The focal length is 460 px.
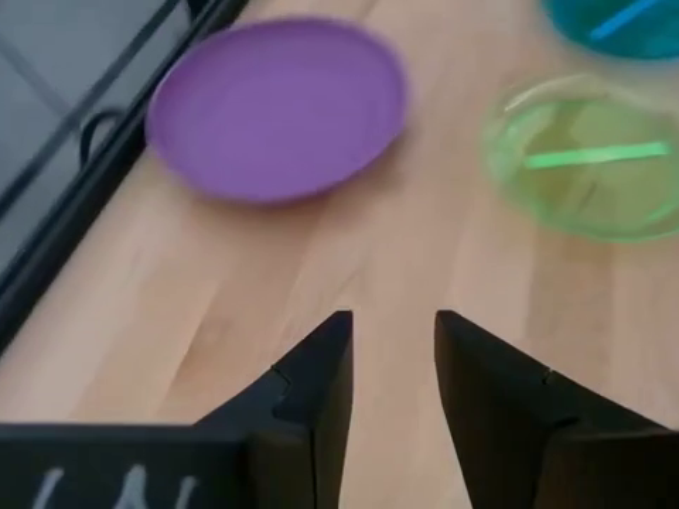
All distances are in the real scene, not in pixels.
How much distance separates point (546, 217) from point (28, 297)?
34.3cm

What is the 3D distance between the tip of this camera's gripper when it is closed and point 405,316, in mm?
169

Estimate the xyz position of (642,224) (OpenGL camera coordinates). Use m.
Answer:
(0.198, 0.020, -0.291)

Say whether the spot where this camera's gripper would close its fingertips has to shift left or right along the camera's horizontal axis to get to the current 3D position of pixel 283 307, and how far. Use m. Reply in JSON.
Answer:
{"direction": "left", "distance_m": 0.048}

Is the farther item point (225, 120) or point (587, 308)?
point (225, 120)

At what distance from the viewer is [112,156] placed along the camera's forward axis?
0.346 metres

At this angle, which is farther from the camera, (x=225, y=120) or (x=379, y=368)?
(x=225, y=120)

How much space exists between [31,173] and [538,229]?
1813 mm

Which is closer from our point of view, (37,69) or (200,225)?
(200,225)

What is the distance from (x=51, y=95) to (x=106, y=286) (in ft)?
6.333

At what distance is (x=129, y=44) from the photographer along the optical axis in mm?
1955

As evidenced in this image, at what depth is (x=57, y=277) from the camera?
0.312 metres

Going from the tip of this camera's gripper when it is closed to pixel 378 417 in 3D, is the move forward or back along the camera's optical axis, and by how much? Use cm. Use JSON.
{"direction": "forward", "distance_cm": 13.8}

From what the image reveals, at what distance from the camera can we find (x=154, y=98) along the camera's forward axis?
35.3cm

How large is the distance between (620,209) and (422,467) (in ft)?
0.694

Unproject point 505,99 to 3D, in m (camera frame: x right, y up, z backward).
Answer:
(0.132, 0.123, -0.360)

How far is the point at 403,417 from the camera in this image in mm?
246

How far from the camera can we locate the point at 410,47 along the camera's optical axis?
40.3cm

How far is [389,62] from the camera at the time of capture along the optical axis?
1.167 ft

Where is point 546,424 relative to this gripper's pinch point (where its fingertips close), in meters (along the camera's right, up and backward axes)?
(0.013, -0.001, 0.052)

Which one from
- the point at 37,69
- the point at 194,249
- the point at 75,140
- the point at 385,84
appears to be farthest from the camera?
the point at 37,69

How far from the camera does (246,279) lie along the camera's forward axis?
0.980 ft

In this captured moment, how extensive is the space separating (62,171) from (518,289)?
1.739m

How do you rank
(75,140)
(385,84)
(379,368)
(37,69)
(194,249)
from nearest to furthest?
(379,368) → (194,249) → (385,84) → (75,140) → (37,69)

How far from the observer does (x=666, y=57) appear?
1.201 ft

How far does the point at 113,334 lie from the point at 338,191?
174 millimetres

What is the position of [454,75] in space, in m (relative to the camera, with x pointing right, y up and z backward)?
(0.097, 0.149, -0.380)
